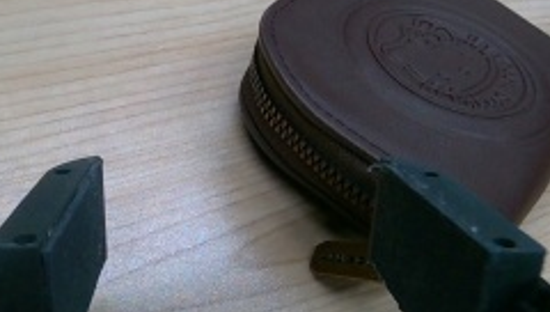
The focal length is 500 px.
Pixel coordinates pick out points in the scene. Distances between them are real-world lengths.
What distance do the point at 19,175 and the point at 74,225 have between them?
0.062 m

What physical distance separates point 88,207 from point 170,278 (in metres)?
0.043

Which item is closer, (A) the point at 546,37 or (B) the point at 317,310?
(B) the point at 317,310

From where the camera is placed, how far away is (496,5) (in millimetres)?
185

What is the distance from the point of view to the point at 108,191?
0.130 metres

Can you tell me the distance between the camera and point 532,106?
0.489ft

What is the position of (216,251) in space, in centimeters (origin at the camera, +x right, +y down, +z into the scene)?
(-1.6, 2.5, 12.9)

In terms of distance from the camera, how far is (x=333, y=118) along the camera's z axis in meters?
0.122

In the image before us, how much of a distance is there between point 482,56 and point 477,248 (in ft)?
0.330

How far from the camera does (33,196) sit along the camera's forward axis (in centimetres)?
7.6

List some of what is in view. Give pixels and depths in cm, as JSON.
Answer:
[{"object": "brown zipped leather pouch", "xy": [429, 86], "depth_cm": 14.1}]

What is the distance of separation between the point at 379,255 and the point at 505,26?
0.112 metres

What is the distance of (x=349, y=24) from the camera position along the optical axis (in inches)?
5.87

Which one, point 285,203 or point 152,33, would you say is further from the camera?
point 152,33

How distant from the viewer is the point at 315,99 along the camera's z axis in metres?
0.124

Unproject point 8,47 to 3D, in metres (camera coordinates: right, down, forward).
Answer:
(-0.087, -0.036, 0.150)

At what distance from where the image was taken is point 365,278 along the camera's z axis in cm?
12.6
